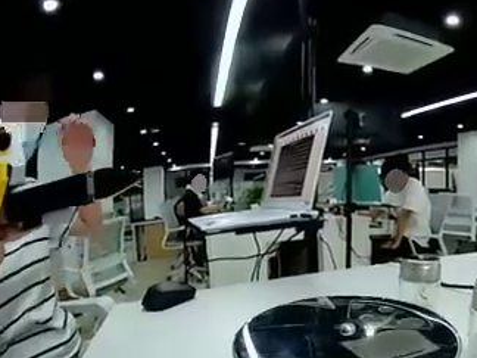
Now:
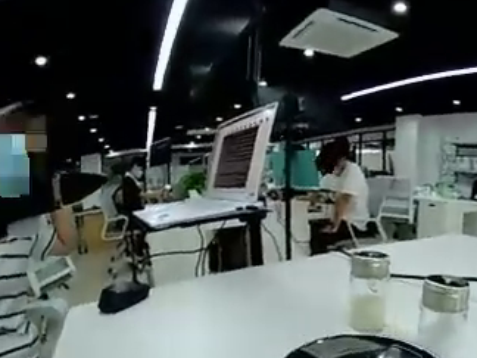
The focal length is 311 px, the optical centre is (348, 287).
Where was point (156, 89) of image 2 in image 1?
[216, 105]
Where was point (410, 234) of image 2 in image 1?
[471, 251]
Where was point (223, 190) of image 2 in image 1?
[279, 199]
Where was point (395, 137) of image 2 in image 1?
[457, 155]
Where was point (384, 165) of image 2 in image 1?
[447, 183]
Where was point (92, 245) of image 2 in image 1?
[152, 253]
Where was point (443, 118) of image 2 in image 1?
out of view
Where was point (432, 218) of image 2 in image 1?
out of view
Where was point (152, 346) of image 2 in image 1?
[190, 343]
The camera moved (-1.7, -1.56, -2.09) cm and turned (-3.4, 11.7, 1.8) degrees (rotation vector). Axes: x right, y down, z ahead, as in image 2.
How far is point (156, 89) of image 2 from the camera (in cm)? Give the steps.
Same point in image 1: (216, 105)
Lens distortion: too large to triangulate
Depth ~ 306.2 cm
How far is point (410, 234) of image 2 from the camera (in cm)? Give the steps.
Same point in image 1: (471, 251)
Lens distortion: too large to triangulate
Depth ~ 383.4 cm
